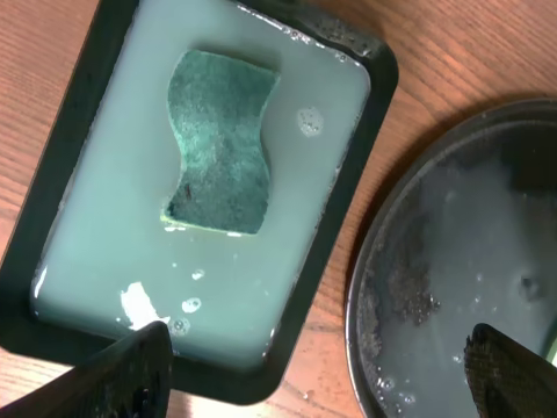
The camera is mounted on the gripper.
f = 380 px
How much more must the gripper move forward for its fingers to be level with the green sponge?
Projected onto the approach axis, the distance from the fingertips to the green sponge comes to 17.2 cm.

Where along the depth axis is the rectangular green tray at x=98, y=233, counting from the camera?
The rectangular green tray has a depth from the camera of 25.8 cm.

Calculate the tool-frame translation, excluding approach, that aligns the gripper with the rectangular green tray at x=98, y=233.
In the gripper's own frame, pointing the fingers straight at the rectangular green tray at x=98, y=233 calls for a shift of 15.2 cm left and 5.6 cm down.

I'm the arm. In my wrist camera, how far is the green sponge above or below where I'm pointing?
In the eye-in-hand camera, the up/down gap between the gripper's aim and the green sponge is 0.2 cm up.

